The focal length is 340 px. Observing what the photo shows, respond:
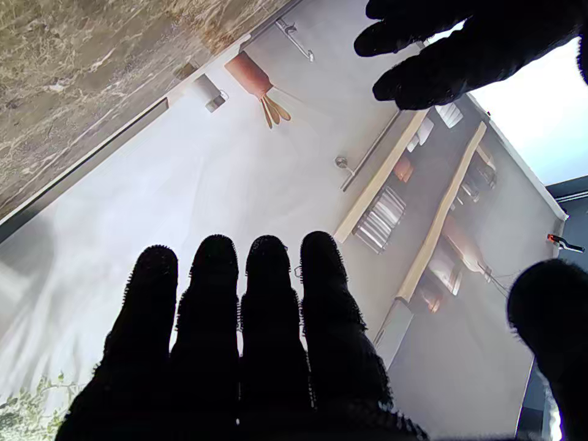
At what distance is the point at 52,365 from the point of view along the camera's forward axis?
474mm

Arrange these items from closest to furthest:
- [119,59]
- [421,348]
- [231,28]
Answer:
[119,59] → [231,28] → [421,348]

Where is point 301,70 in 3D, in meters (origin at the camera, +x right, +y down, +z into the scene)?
(0.016, -0.362, 0.808)

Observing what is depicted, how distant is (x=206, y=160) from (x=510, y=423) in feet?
3.300

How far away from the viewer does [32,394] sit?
17.94 inches

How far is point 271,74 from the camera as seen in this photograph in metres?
0.766

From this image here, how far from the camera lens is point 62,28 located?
8.61 inches

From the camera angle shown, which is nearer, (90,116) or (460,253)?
(90,116)

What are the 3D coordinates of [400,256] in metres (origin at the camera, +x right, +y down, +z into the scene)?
(0.257, 0.086, 0.821)

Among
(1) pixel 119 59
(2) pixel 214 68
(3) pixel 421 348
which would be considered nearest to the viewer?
(1) pixel 119 59

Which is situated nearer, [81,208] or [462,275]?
[81,208]

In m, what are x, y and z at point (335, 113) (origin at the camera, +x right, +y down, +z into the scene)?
(0.101, -0.262, 0.826)

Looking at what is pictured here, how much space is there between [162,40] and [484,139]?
106.5cm

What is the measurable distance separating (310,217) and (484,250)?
57.3 cm

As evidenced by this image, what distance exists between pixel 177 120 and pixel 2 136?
389 mm

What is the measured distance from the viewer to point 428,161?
3.103 ft

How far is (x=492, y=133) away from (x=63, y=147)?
1.212m

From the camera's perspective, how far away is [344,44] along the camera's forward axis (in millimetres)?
895

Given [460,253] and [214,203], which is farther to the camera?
[460,253]

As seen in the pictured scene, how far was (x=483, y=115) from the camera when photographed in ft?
3.700

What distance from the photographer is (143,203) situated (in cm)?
57.9

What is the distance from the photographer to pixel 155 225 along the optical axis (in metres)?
0.582

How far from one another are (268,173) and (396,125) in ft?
1.372
